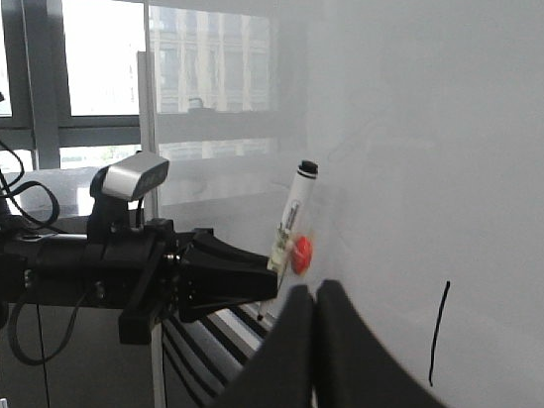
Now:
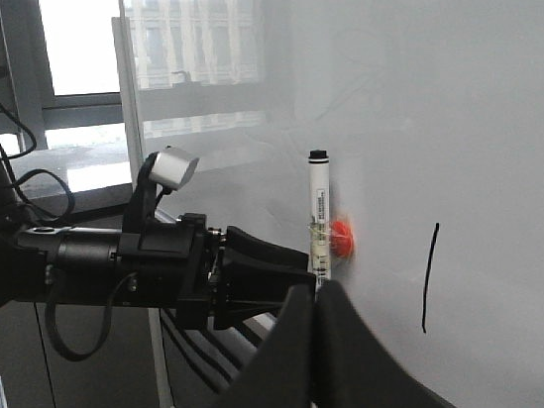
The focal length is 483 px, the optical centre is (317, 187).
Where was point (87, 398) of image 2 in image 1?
out of view
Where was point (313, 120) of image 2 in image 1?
[323, 152]
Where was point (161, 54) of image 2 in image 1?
[177, 81]
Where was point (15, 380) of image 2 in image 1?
[13, 399]
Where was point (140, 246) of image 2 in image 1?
moved
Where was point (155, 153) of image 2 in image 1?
moved
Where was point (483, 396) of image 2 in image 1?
out of view
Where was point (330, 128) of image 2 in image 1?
[339, 161]
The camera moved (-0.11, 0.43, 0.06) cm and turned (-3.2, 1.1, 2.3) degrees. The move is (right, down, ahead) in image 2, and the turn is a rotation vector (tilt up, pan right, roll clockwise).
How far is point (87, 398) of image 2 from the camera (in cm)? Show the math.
Match in image 1: out of view, so can't triangulate
Depth ≈ 97.7 cm
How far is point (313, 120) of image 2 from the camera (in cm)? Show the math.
Match in image 1: (323, 152)
Lens distortion: small
With the camera's turn undone = (323, 152) rotated by (3.2, -1.1, -2.3) degrees = (312, 125)
Parallax in y = 125 - 120 = 5 px, too small to triangulate
Depth ≈ 39.1 cm
